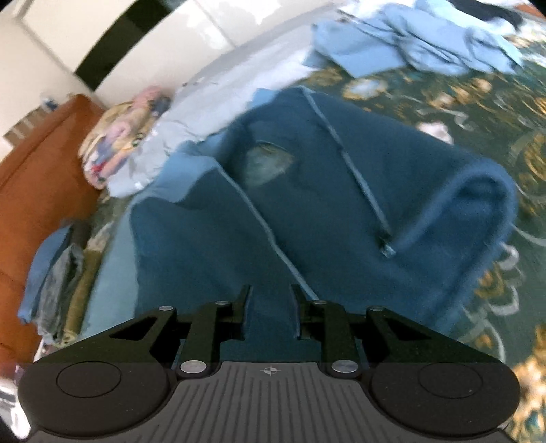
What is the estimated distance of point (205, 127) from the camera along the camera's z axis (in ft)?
1.823

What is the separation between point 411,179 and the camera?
0.502 feet

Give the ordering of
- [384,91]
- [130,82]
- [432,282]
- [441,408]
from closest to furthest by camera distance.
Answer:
[441,408] < [432,282] < [384,91] < [130,82]

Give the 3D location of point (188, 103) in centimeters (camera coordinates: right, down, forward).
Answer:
(-22.9, -36.4, 62.2)

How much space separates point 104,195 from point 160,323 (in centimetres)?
124.9

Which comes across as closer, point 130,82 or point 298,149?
point 298,149

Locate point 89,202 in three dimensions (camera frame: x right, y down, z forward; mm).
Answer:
(-945, -164, 1085)

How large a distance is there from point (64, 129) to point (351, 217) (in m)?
1.651

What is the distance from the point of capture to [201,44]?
1.356 meters

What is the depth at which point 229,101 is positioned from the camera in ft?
1.709

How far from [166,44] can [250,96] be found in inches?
57.62

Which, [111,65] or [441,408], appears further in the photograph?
[111,65]

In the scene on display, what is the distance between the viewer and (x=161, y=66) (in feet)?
4.661

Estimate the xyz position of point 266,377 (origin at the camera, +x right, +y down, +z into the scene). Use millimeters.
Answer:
(-1, 34, 53)

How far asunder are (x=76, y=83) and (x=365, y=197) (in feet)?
7.525

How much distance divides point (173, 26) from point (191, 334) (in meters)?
1.951

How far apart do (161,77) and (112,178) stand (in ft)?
4.272

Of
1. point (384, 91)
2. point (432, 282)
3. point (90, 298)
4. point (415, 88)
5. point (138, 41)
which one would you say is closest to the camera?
point (432, 282)

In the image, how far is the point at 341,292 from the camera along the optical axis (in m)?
0.172

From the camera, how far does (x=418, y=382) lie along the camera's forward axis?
0.045 m

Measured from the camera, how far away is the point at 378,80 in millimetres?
321

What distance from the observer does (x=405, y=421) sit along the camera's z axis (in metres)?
0.035
